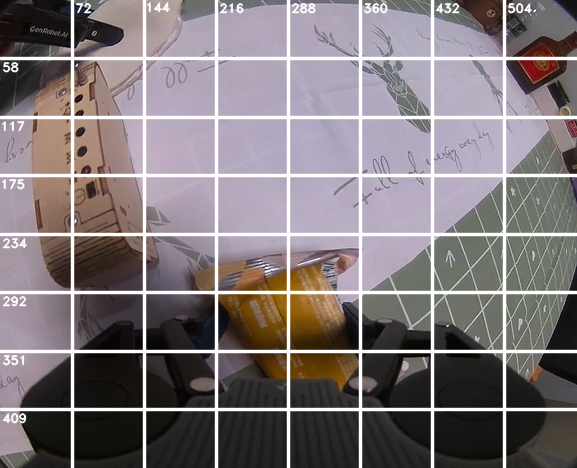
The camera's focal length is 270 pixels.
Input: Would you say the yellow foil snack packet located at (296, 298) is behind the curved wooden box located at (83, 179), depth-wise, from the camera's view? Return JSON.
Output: {"value": true}
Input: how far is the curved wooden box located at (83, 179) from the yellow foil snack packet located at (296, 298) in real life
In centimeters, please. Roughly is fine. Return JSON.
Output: {"value_cm": 10}
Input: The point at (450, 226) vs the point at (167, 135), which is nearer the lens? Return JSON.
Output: {"value": "point at (167, 135)"}
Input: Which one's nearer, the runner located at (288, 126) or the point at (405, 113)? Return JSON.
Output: {"value": "runner located at (288, 126)"}
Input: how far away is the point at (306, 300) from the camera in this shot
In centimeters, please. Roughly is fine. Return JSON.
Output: {"value_cm": 12}
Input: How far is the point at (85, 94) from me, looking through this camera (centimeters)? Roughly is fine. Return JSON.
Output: {"value_cm": 9}
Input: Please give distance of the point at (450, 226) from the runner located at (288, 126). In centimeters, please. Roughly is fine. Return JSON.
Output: {"value_cm": 17}
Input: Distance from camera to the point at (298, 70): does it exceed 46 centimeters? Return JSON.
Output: {"value": false}
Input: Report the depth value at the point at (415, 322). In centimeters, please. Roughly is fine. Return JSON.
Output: {"value_cm": 19}
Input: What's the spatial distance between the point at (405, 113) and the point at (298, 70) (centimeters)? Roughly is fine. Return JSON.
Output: {"value_cm": 11}
